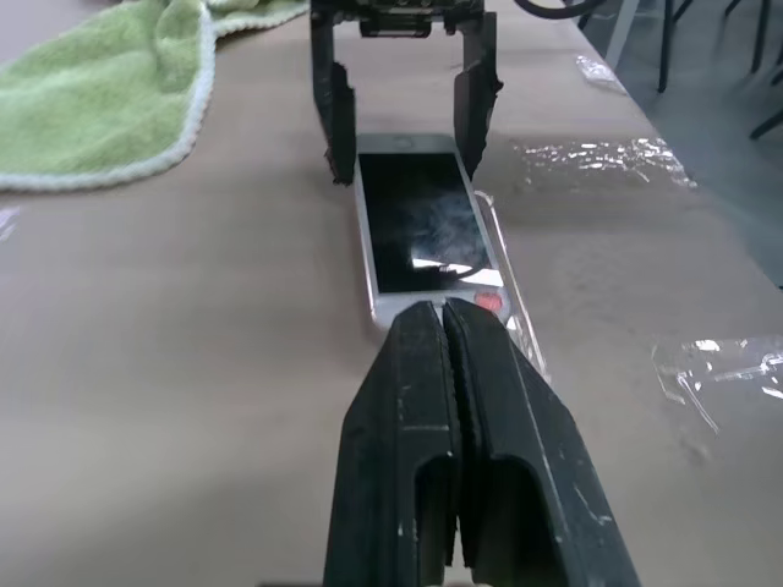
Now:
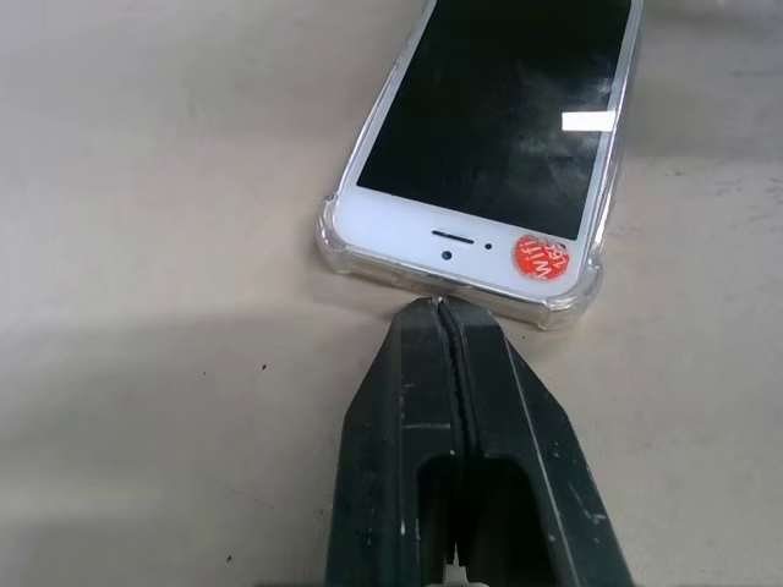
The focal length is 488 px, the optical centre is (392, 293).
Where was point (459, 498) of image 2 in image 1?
on the gripper
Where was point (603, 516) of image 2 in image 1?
on the gripper
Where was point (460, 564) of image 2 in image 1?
on the gripper
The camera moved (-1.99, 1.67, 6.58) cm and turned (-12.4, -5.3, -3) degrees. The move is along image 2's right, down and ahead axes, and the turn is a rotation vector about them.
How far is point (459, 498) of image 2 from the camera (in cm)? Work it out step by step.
In image 1: it moves with the camera, so can't triangulate
Estimated depth ≈ 6.2 cm
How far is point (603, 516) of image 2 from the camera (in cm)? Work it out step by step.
In image 1: it moves with the camera, so can't triangulate
Estimated depth ≈ 5.4 cm
